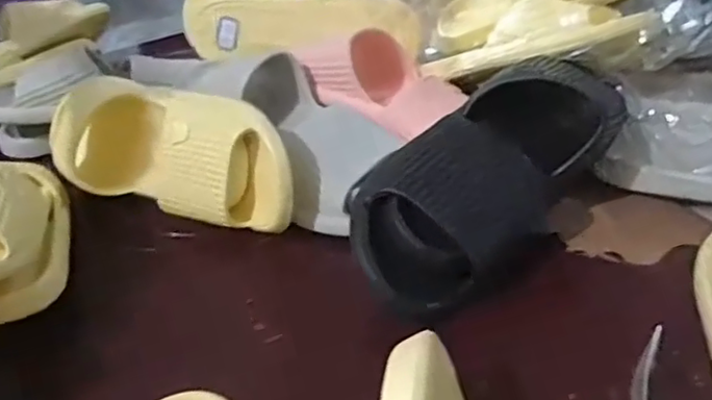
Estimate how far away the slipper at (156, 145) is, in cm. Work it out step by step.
Edge pixels: (50, 126), (291, 176)
Real span across the view ≈ 22.0 cm
Apparent span = sqrt((291 - 50)^2 + (176 - 126)^2) = 246 px
Focal length ≈ 650 px
Depth = focal length * real span / apparent span = 650 * 22.0 / 246 = 58.1 cm
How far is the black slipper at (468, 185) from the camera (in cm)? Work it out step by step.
Edge pixels: (369, 279), (605, 77)
Real span across the view ≈ 24.1 cm
Apparent span = sqrt((605 - 369)^2 + (279 - 77)^2) = 311 px
Depth = focal length * real span / apparent span = 650 * 24.1 / 311 = 50.4 cm
